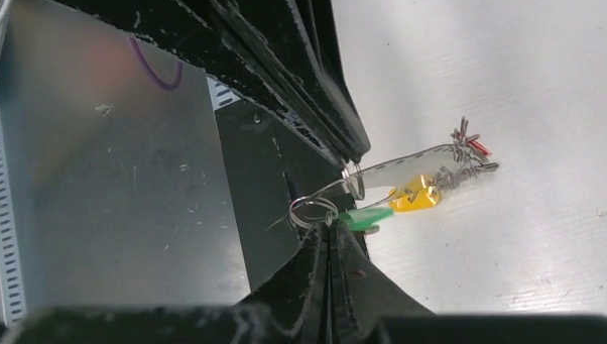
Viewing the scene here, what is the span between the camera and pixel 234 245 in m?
0.45

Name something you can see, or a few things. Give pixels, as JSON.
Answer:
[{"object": "green-tagged key", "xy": [363, 218]}]

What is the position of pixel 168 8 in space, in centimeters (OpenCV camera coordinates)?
(-3.4, -4.2, 11.4)

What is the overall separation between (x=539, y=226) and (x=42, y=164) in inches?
22.57

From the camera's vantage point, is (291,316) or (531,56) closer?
(291,316)

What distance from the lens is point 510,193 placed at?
0.34 m

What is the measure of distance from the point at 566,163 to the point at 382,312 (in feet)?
1.03

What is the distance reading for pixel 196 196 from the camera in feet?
1.54

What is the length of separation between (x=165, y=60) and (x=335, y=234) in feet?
1.42

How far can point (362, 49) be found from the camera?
40.2cm

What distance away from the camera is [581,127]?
321mm

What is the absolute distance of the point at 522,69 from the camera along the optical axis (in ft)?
1.12

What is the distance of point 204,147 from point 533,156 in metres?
0.32

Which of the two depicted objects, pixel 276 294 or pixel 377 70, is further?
pixel 377 70

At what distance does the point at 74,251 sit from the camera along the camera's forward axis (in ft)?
1.77

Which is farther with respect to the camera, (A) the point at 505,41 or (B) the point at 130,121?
(B) the point at 130,121

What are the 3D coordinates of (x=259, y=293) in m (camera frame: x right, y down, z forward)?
(-0.008, 0.024, 0.086)

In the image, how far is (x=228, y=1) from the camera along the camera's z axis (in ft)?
0.38
